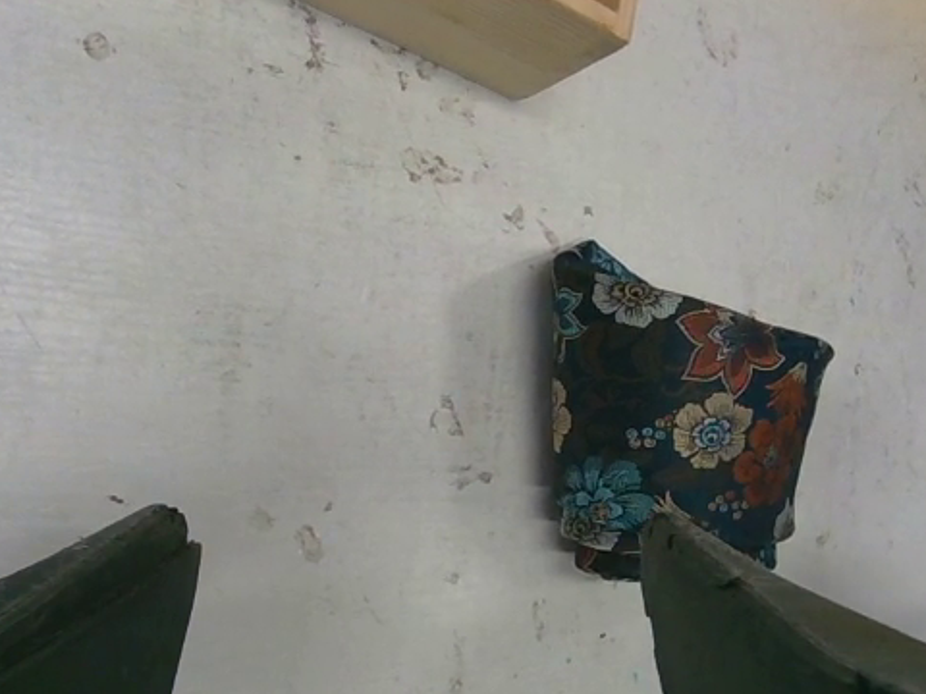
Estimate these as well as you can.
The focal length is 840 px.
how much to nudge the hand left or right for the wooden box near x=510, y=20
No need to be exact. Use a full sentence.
The arm's lateral step to align the jaws with the wooden box near x=510, y=20 is 2 centimeters right.
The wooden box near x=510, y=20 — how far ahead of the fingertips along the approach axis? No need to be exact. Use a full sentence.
Ignoring sideways offset, the wooden box near x=510, y=20 is ahead of the fingertips along the approach axis by 16 centimeters.
